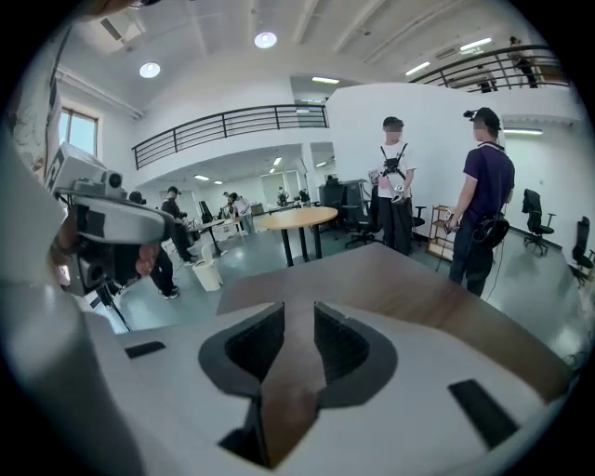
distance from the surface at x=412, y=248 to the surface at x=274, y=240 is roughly 9.4 ft
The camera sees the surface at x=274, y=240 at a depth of 11.3 ft.
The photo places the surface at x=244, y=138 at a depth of 10.5 ft.
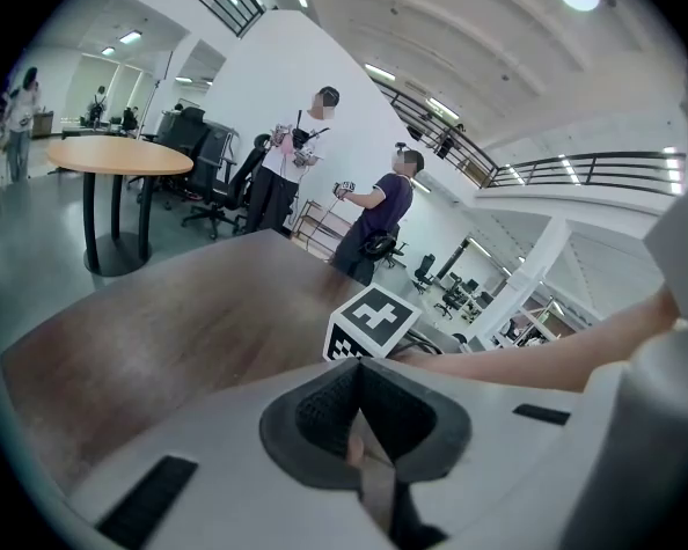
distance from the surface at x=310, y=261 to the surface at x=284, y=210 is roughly 3.8 ft
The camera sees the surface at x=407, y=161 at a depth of 3.9 ft.
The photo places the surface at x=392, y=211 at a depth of 4.0 ft.
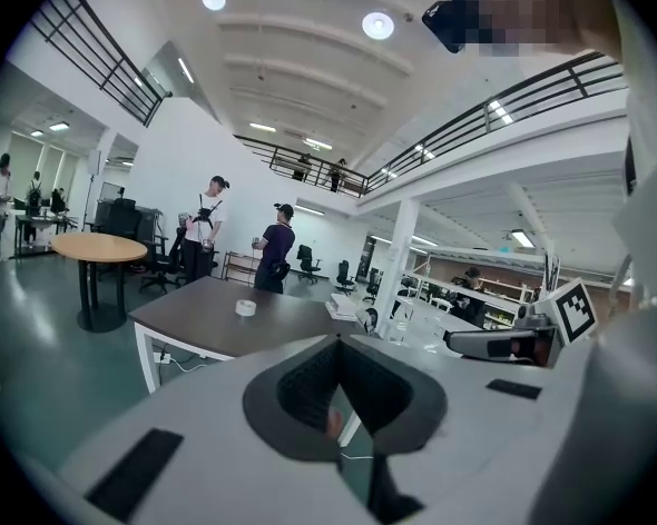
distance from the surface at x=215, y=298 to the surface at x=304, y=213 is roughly 16.8 ft
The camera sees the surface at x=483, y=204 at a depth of 7.2 ft.
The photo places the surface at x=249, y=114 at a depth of 17.8 ft.
